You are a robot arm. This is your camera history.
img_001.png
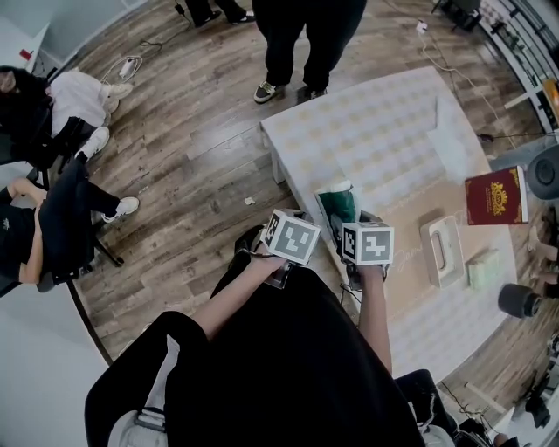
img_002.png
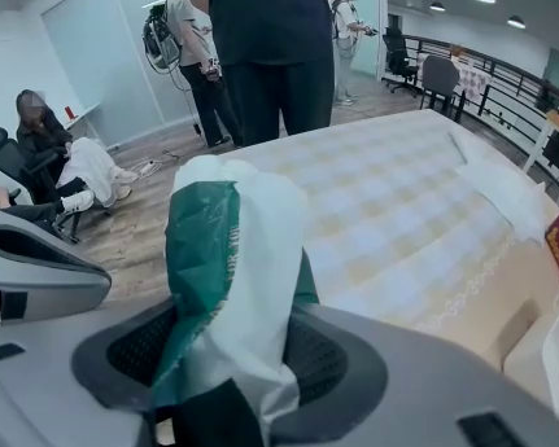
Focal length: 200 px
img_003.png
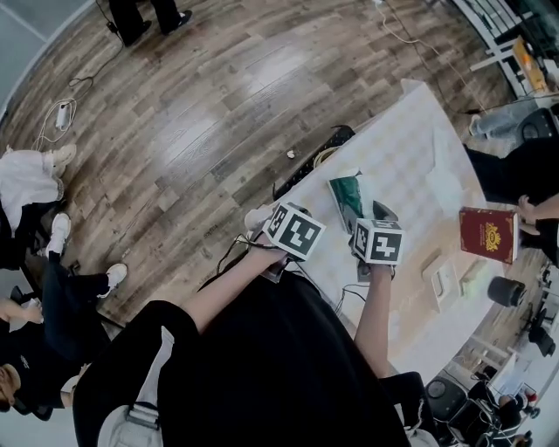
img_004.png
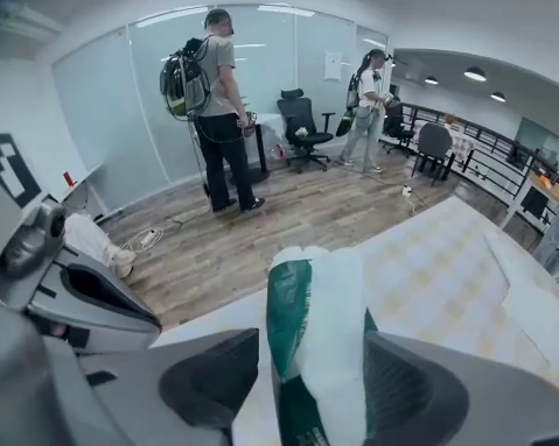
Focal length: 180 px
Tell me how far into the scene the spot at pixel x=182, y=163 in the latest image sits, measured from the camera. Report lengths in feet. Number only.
8.3
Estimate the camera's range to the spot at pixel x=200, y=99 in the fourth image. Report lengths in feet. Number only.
3.9
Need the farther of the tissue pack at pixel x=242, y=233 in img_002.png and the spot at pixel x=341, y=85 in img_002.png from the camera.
spot at pixel x=341, y=85 in img_002.png
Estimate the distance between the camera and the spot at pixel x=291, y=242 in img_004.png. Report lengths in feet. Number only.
4.5
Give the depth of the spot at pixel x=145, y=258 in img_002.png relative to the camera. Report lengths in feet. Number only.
3.6
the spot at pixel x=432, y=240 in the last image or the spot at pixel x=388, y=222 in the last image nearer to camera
spot at pixel x=432, y=240 in the last image
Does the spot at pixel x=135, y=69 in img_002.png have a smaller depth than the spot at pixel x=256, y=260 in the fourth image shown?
no
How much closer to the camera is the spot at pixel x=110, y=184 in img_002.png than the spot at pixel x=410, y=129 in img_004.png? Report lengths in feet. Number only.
5.0
